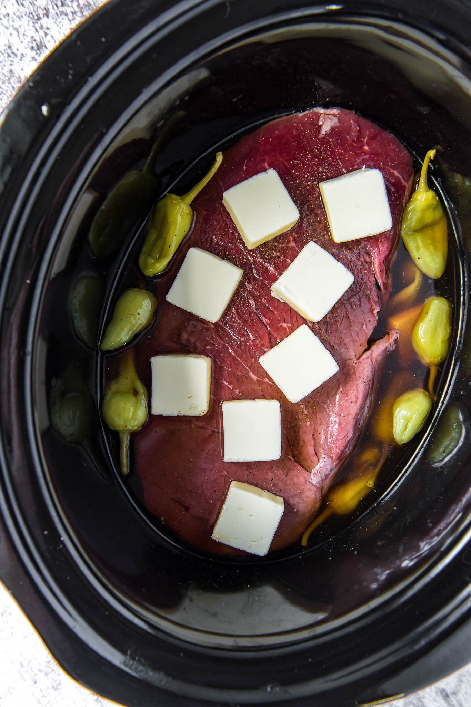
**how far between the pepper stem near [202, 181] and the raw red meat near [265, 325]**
Around 7.6cm.

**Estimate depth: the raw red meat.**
It's 29.3cm away.

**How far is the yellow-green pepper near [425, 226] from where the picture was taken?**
Looks like 31.1cm.

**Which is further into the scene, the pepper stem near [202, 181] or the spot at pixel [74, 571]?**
The pepper stem near [202, 181], I'd say.

